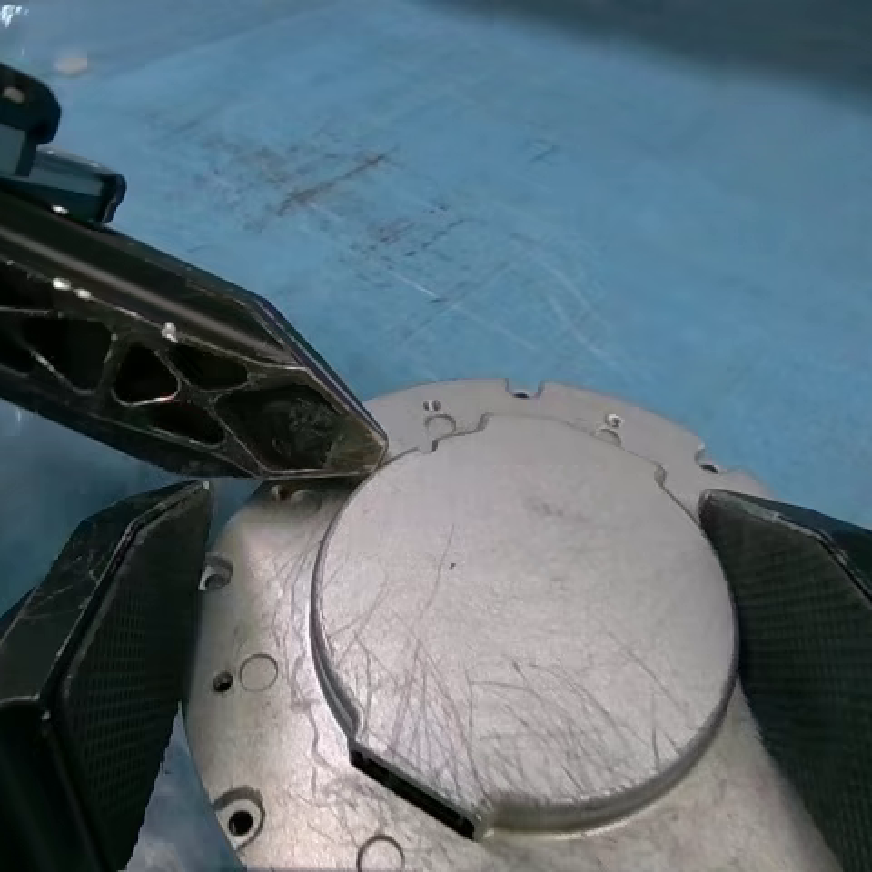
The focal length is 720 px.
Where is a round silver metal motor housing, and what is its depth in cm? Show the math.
Pixel: (469, 653)
Edges: (202, 626), (734, 626)
Size in pixels = 734 − 202 = 532 px
Actual size ≈ 6.4 cm
Depth = focal length × actual size ÷ size in pixels = 720 × 6.4 ÷ 532 = 8.7 cm
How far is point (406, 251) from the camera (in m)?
0.24
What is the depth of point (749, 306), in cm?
20.8
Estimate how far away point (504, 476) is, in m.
0.10
